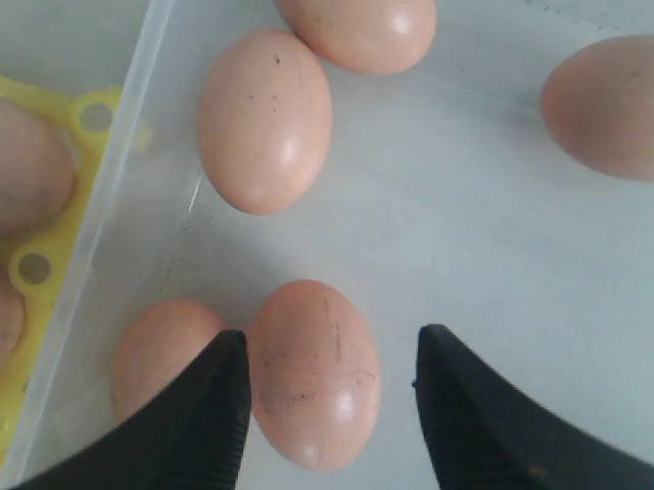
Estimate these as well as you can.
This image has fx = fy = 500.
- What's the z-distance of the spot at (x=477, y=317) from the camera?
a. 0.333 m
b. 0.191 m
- b
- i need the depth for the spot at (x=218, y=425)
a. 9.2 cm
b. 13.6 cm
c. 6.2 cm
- a
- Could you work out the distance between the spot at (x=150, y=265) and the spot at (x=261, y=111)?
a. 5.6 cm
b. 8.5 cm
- b
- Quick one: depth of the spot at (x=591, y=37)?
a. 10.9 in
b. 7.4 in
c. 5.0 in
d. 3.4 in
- b
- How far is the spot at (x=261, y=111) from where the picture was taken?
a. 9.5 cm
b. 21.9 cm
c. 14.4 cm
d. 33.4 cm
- c
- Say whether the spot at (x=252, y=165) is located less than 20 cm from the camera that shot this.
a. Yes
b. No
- a
